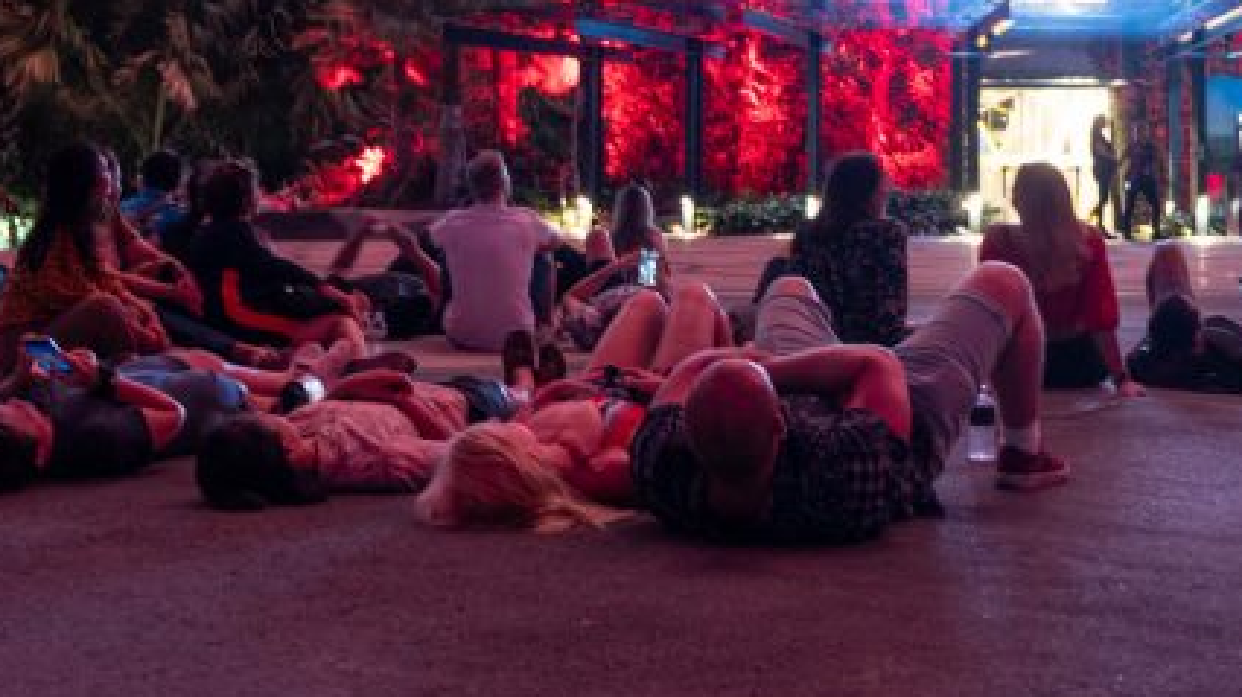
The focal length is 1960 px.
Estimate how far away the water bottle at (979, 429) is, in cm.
825.0
